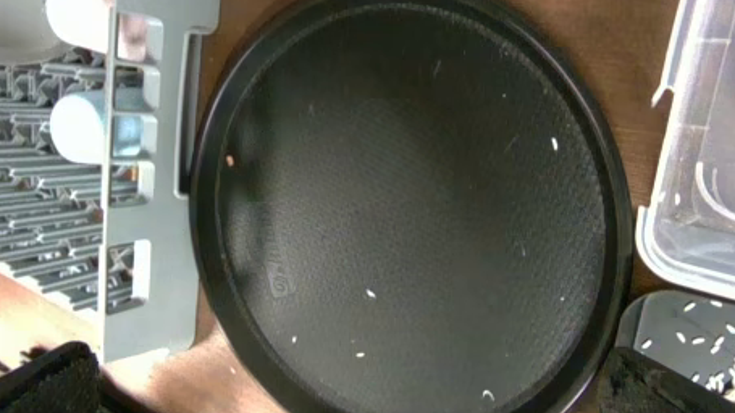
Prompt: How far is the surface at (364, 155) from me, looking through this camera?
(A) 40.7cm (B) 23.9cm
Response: A

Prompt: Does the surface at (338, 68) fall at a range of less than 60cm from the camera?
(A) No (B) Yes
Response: B

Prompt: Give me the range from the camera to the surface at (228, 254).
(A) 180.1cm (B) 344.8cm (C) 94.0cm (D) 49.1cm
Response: D

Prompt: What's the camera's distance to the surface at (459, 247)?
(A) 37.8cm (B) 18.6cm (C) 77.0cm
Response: A

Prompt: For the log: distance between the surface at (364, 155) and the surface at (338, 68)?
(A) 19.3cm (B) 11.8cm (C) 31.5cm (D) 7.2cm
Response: D

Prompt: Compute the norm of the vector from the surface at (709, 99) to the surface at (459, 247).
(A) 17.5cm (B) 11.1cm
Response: A

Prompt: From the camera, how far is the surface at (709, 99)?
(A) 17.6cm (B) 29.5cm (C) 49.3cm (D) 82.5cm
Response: B

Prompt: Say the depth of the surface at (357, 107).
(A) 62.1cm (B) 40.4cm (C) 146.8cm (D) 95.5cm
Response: B

